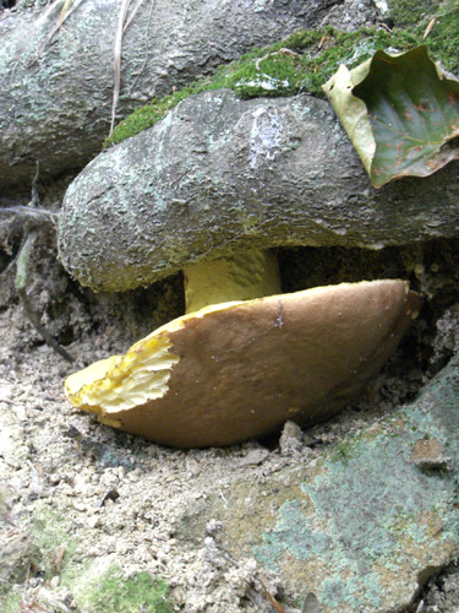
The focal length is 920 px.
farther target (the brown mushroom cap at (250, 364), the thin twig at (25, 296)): the thin twig
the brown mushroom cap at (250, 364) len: 10.0 cm
